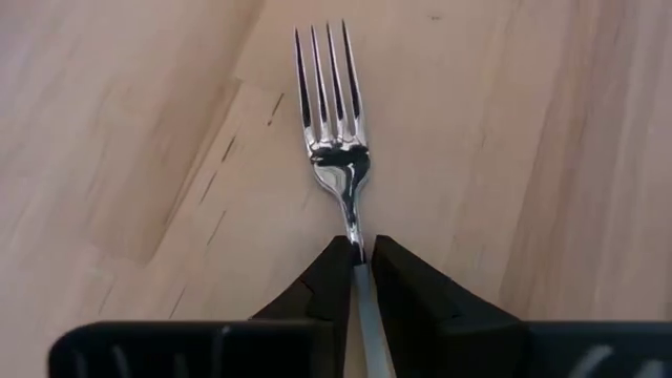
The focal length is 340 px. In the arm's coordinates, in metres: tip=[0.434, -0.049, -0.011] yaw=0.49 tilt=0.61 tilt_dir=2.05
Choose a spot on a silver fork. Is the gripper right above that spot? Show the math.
Silver fork: pixel (337, 151)
Where the gripper would land: (365, 248)
Error right in the picture ≈ -0.010 m
Error up in the picture ≈ 0.028 m
Picture right, in the arm's axes = (cos(yaw), sin(yaw)) = (cos(0.49), sin(0.49)) = (0.882, 0.471)
Picture up, in the arm's axes = (-sin(yaw), cos(yaw)) = (-0.471, 0.882)
Move = error right · picture right + error up · picture up = -0.010 · (0.882, 0.471) + 0.028 · (-0.471, 0.882) = (-0.022, 0.020) m
Goal = tip + move = (0.434, -0.049) + (-0.022, 0.020) = (0.412, -0.029) m
Length of the move = √((-0.022)² + 0.020²) = 0.030 m
Lined up (within 0.02 m)? 0.030 ≥ 0.02, so no
